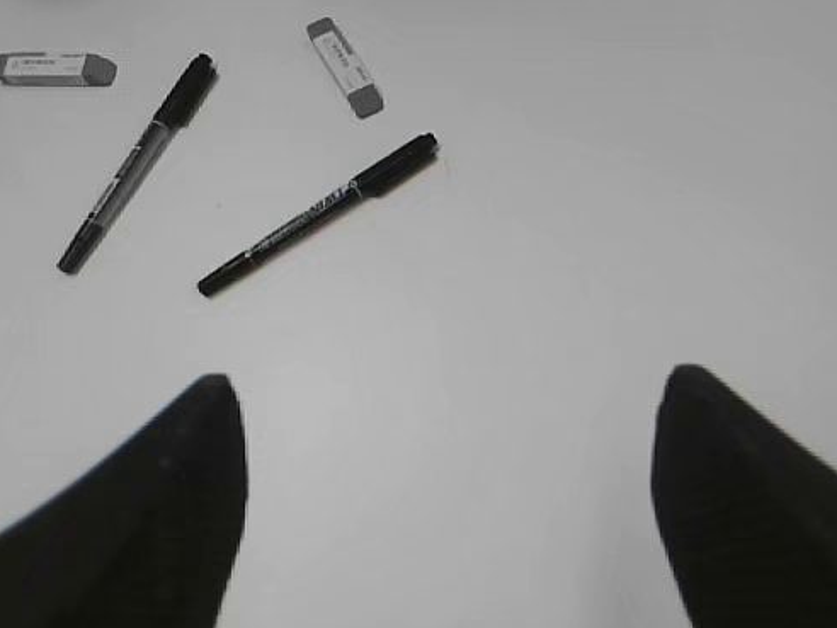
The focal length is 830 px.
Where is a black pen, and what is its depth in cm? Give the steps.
Position in the image: (407, 160)
Edges: (201, 290), (436, 143)
Size in pixels = sqrt((436 - 201)^2 + (290 - 143)^2) = 277 px
Physical size: about 13.6 cm
Distance from the camera = focal length * physical size / size in pixels = 830 * 13.6 / 277 = 40.8 cm
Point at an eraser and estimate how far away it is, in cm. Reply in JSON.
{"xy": [17, 67], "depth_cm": 45.7}
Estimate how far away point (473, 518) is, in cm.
35.0
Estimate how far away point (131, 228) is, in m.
0.421
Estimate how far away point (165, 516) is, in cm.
9.1
